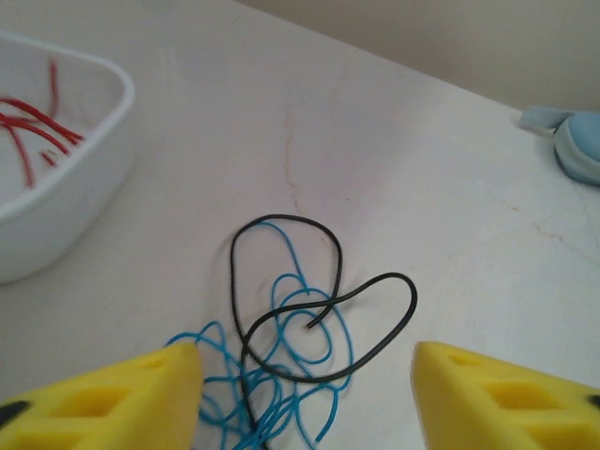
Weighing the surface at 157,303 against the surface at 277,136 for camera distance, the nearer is the surface at 157,303.
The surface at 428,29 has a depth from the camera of 18.9 inches.
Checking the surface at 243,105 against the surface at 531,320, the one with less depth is the surface at 531,320.
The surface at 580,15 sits 16.0 inches from the camera.
